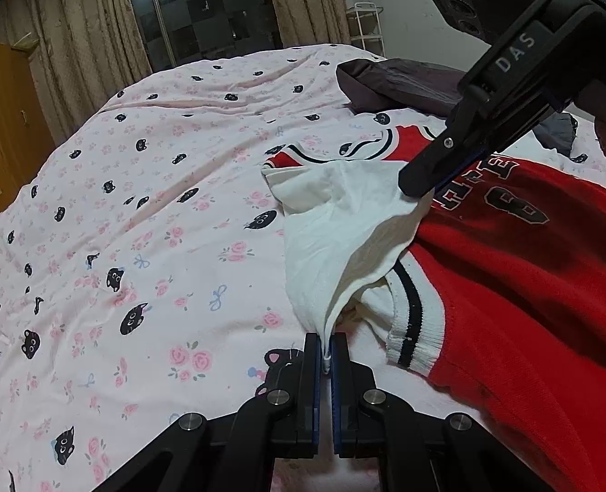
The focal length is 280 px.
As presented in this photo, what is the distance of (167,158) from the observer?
544mm

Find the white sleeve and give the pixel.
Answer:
[342,236]

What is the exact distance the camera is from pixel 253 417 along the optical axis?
0.06 meters

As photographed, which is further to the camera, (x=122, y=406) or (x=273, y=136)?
(x=273, y=136)

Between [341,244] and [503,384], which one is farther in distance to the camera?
[341,244]

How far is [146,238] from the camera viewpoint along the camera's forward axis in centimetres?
27.2

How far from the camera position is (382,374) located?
10.5 cm

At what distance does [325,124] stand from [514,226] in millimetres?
327

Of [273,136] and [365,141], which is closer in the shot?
[365,141]

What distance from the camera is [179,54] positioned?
146.0 centimetres

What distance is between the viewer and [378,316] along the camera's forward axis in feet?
0.38

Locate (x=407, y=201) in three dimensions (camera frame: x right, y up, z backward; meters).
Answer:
(0.054, 0.024, -0.138)

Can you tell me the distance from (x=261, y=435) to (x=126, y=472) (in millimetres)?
36

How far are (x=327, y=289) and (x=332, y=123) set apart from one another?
348mm

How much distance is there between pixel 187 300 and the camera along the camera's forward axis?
175 millimetres

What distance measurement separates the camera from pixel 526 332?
8.4cm

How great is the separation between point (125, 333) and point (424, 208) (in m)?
0.21

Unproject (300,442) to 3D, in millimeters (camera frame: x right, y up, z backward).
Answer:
(-1, -48, -57)
